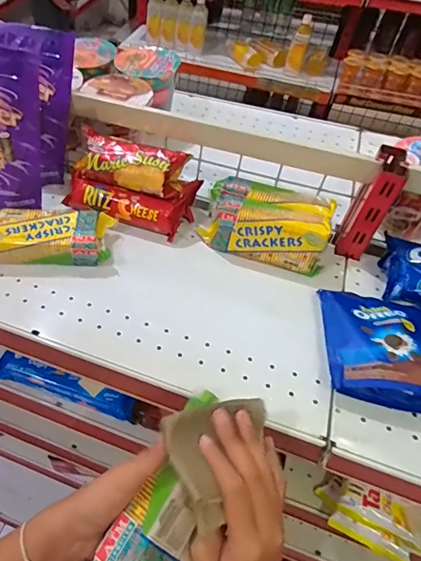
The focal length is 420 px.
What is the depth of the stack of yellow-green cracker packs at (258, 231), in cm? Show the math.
Edges: (209, 210), (329, 240)
True span: about 16.5 cm
Apparent span = sqrt((329 - 209)^2 + (240 - 210)^2) = 124 px
Depth = focal length * true span / apparent span = 420 * 16.5 / 124 = 55.9 cm
